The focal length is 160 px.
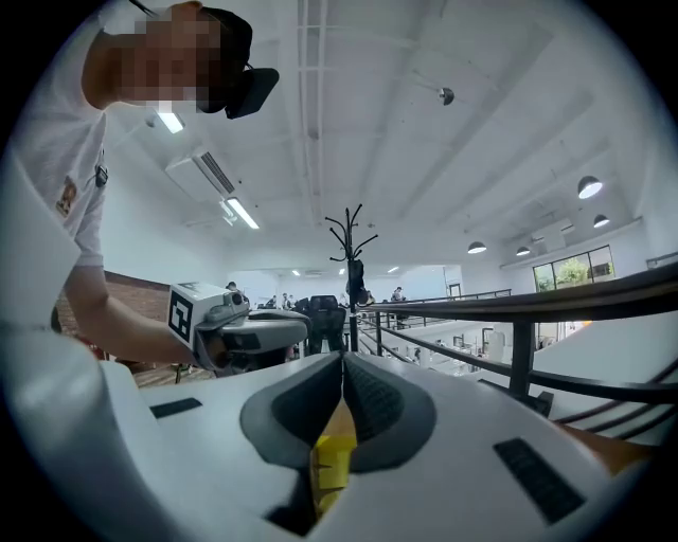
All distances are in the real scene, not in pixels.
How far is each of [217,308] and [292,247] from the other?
4.86 m

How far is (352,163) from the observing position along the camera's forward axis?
2913 millimetres

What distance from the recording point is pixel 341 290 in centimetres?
530.5

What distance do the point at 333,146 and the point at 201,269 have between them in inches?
171.39

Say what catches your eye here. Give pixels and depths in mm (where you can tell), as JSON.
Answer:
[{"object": "coat rack", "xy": [351, 265], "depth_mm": 1080}, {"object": "yellow box", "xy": [333, 462]}, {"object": "dark railing", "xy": [550, 308]}]

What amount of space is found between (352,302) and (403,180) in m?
3.66

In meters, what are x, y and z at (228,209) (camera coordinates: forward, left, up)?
(2.744, 2.278, 1.272)

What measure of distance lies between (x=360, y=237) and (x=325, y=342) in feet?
11.76

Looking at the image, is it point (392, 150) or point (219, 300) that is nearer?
point (219, 300)

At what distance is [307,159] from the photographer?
2440 mm

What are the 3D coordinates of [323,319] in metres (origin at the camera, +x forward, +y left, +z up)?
(2.002, 0.212, -0.618)

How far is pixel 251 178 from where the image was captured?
2.84 meters

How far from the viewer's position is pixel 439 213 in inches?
179.99

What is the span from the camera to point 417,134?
219.1 cm

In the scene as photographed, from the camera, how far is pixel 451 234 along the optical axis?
5.12 m

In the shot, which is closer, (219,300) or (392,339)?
(219,300)

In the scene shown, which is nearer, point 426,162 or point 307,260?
point 426,162

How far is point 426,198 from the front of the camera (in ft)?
12.89
